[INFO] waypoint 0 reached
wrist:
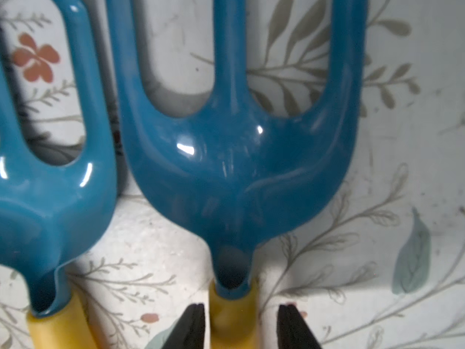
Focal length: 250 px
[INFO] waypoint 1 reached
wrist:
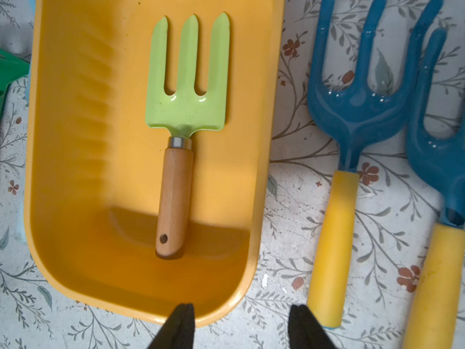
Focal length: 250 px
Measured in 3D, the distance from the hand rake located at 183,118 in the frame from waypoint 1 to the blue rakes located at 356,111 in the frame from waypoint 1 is 136 millimetres.
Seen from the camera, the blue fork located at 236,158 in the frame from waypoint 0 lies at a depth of 83 millimetres.
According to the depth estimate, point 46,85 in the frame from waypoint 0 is 87 millimetres from the camera.
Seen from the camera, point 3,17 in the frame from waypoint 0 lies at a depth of 82 millimetres.
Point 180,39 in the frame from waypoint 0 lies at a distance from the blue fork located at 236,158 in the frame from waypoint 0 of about 38 millimetres.
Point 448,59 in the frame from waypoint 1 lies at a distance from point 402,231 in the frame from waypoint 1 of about 119 millimetres.
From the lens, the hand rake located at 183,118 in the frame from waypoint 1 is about 213 millimetres away.
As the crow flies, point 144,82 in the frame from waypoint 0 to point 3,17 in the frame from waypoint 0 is 47 millimetres.
